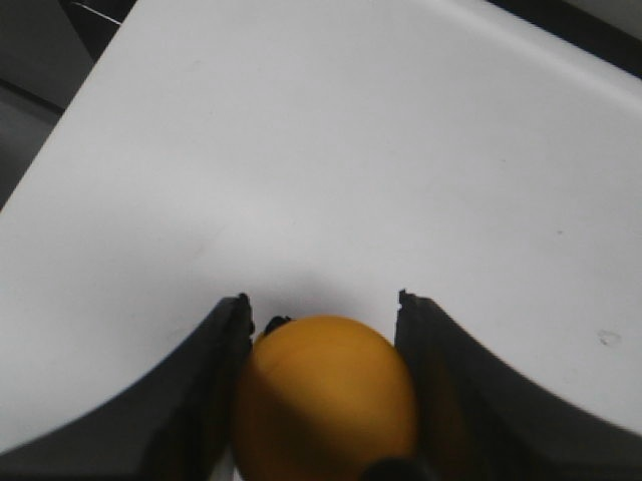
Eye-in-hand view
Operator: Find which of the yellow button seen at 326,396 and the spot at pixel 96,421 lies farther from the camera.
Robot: the yellow button seen at 326,396
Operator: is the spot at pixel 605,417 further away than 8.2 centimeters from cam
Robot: yes
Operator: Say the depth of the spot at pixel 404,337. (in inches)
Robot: 4.7 inches
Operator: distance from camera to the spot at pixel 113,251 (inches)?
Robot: 7.1 inches
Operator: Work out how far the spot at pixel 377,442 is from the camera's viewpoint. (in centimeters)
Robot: 9.8 centimeters
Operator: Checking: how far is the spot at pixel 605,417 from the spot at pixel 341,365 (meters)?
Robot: 0.149 meters
